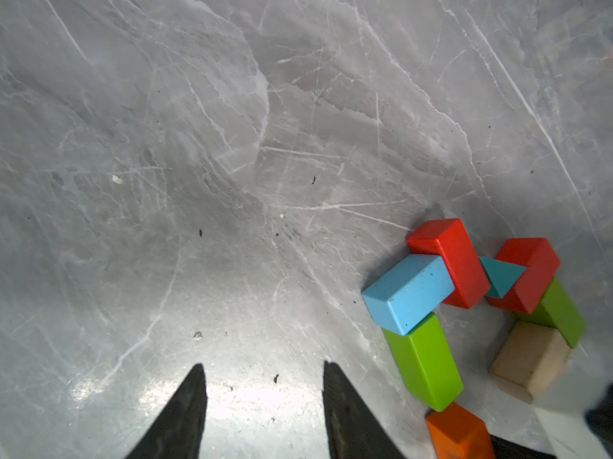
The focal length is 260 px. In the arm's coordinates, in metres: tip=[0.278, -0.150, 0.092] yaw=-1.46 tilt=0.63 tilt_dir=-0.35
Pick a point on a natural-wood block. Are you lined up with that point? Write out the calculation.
Natural-wood block: pixel (528, 357)
Spot straight below the gripper: (236, 322)
Gap right in the picture ≈ 0.252 m
Gap up in the picture ≈ -0.043 m
Picture right, in the arm's axes = (cos(yaw), sin(yaw)) = (cos(-1.46), sin(-1.46)) = (0.111, -0.994)
Picture up, in the arm's axes = (-sin(yaw), cos(yaw)) = (0.994, 0.111)
Move = gap right × picture right + gap up × picture up = 0.252 × (0.111, -0.994) + (-0.043) × (0.994, 0.111) = (-0.015, -0.255) m
New position = tip + move = (0.278, -0.150) + (-0.015, -0.255) = (0.263, -0.405) m
Length of the move = √((-0.015)² + (-0.255)²) = 0.255 m
Lined up (within 0.02 m)? 0.255 ≥ 0.02, so no
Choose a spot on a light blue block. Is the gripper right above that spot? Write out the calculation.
Light blue block: pixel (408, 292)
Spot straight below the gripper: (236, 322)
Gap right in the picture ≈ 0.116 m
Gap up in the picture ≈ 0.016 m
Picture right, in the arm's axes = (cos(yaw), sin(yaw)) = (cos(-1.46), sin(-1.46)) = (0.111, -0.994)
Picture up, in the arm's axes = (-sin(yaw), cos(yaw)) = (0.994, 0.111)
Move = gap right × picture right + gap up × picture up = 0.116 × (0.111, -0.994) + 0.016 × (0.994, 0.111) = (0.029, -0.114) m
New position = tip + move = (0.278, -0.150) + (0.029, -0.114) = (0.307, -0.264) m
Length of the move = √(0.029² + (-0.114)²) = 0.118 m
Lined up (within 0.02 m)? 0.118 ≥ 0.02, so no
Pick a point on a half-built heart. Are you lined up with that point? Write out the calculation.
Half-built heart: pixel (463, 274)
Spot straight below the gripper: (236, 322)
Gap right in the picture ≈ 0.166 m
Gap up in the picture ≈ 0.027 m
Picture right, in the arm's axes = (cos(yaw), sin(yaw)) = (cos(-1.46), sin(-1.46)) = (0.111, -0.994)
Picture up, in the arm's axes = (-sin(yaw), cos(yaw)) = (0.994, 0.111)
Move = gap right × picture right + gap up × picture up = 0.166 × (0.111, -0.994) + 0.027 × (0.994, 0.111) = (0.045, -0.162) m
New position = tip + move = (0.278, -0.150) + (0.045, -0.162) = (0.323, -0.312) m
Length of the move = √(0.045² + (-0.162)²) = 0.168 m
Lined up (within 0.02 m)? 0.168 ≥ 0.02, so no
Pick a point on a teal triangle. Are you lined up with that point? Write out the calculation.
Teal triangle: pixel (500, 277)
Spot straight below the gripper: (236, 322)
Gap right in the picture ≈ 0.205 m
Gap up in the picture ≈ 0.023 m
Picture right, in the arm's axes = (cos(yaw), sin(yaw)) = (cos(-1.46), sin(-1.46)) = (0.111, -0.994)
Picture up, in the arm's axes = (-sin(yaw), cos(yaw)) = (0.994, 0.111)
Move = gap right × picture right + gap up × picture up = 0.205 × (0.111, -0.994) + 0.023 × (0.994, 0.111) = (0.046, -0.201) m
New position = tip + move = (0.278, -0.150) + (0.046, -0.201) = (0.324, -0.351) m
Length of the move = √(0.046² + (-0.201)²) = 0.206 m
Lined up (within 0.02 m)? 0.206 ≥ 0.02, so no
